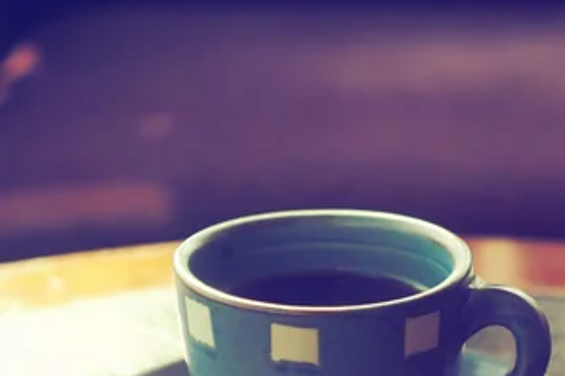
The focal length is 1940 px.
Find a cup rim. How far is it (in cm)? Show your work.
Pixel: (298, 214)
Edges: (172, 264), (470, 252)
Span in the image = sqrt((470 - 172)^2 + (264 - 252)^2) = 298 px
True span ≈ 8.2 cm
Depth = focal length * true span / span in the image = 1940 * 8.2 / 298 = 53.4 cm
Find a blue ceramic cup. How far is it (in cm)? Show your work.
Pixel: (342, 355)
Edges: (186, 336), (544, 371)
Span in the image = sqrt((544 - 186)^2 + (371 - 336)^2) = 360 px
True span ≈ 9.5 cm
Depth = focal length * true span / span in the image = 1940 * 9.5 / 360 = 51.2 cm
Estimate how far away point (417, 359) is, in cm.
50.5
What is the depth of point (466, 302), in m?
0.52
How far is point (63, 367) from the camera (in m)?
0.64
